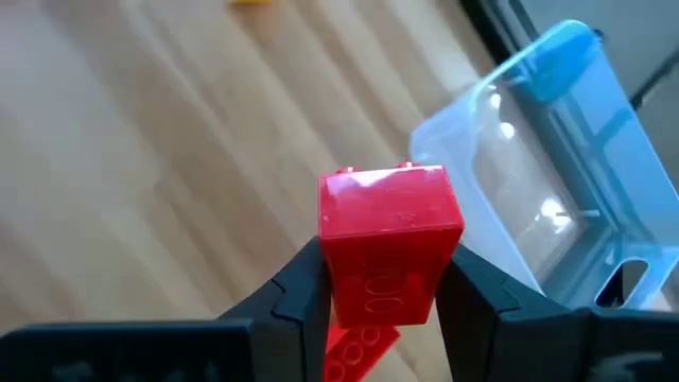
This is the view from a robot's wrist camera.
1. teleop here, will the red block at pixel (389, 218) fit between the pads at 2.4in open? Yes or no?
Yes.
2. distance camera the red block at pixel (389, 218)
About 7.6cm.
